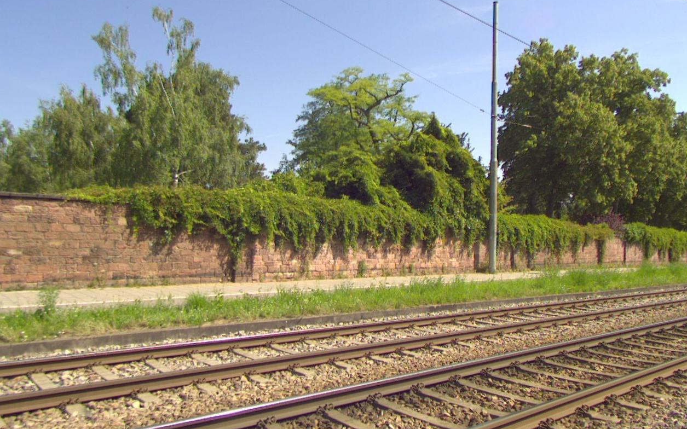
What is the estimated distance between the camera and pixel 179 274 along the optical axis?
1431cm

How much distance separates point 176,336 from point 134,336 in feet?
2.05

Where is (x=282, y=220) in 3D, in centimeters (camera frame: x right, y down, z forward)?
(-184, 17, 1626)

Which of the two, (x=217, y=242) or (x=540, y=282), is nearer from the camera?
(x=217, y=242)

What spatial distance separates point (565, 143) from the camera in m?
36.7

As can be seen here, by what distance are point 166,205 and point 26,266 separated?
3.45 metres

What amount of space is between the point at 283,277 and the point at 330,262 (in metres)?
2.04

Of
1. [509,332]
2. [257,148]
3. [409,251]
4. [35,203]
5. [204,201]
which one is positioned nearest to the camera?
[509,332]

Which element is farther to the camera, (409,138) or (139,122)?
(139,122)

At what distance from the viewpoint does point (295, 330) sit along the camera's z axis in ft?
27.9

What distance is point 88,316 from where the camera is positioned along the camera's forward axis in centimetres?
781

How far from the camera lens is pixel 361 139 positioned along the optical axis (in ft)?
128

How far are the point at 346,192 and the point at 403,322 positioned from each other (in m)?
9.60

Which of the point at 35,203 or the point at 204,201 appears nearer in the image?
the point at 35,203

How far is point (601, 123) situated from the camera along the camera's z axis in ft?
119

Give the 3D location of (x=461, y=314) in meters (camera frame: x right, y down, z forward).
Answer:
(2.45, 2.01, 11.29)

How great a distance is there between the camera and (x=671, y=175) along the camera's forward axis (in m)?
55.3

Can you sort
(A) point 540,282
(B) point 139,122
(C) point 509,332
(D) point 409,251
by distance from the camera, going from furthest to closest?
(B) point 139,122 → (D) point 409,251 → (A) point 540,282 → (C) point 509,332

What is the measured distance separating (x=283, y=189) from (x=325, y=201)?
1.46 m

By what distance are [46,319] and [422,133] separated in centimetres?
1733

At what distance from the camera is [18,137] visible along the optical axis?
171 ft

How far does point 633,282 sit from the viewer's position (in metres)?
19.4

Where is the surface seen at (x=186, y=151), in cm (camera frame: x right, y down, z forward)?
(-847, -326, 2942)
